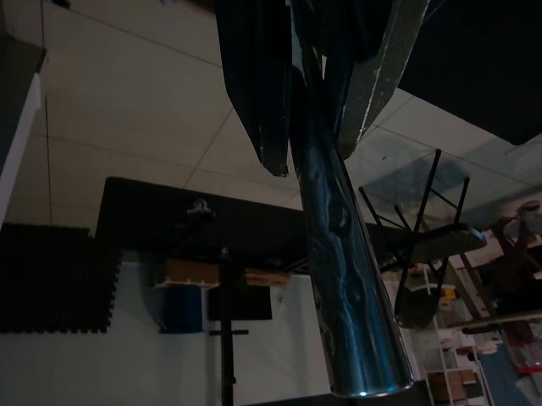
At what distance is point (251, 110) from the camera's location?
7.3cm

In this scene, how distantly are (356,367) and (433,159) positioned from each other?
4.792ft

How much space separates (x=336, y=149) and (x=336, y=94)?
0.041 feet

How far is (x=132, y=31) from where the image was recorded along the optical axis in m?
0.792

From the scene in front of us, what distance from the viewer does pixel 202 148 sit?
1168 millimetres

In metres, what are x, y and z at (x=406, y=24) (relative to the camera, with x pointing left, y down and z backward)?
(-0.025, -0.033, -0.060)

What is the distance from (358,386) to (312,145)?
5.1 centimetres

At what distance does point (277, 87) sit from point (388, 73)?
2.3cm

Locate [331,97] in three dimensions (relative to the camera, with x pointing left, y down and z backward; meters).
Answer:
(-0.015, -0.026, -0.078)

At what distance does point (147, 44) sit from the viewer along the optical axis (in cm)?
81.9

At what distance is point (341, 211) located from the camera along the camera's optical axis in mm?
73

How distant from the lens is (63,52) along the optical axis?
32.34 inches

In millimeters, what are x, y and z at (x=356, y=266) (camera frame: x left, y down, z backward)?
(-18, 12, -69)

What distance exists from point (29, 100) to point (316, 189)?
941 mm

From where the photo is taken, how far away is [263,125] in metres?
0.077

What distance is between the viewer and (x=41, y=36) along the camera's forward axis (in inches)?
31.01

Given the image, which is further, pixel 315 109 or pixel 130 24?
pixel 130 24

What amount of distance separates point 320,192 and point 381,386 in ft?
0.131

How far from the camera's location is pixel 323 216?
7.3 cm

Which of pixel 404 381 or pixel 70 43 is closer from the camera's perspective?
pixel 404 381

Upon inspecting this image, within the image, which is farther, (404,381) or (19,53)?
(19,53)
